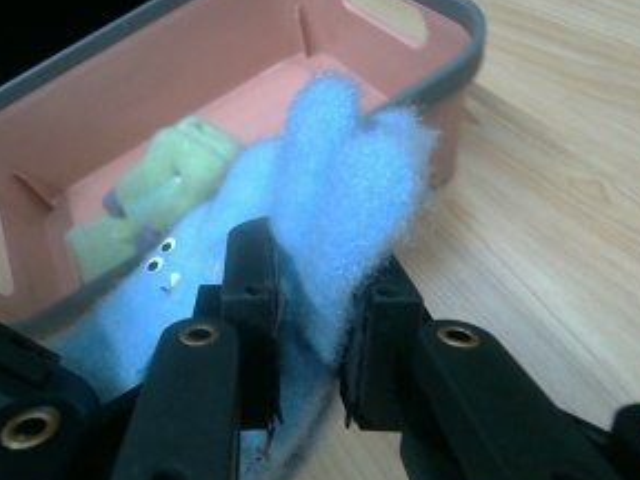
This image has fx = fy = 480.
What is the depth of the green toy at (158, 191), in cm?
31.2
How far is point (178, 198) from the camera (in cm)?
30.4
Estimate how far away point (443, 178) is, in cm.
26.9
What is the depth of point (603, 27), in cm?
30.4
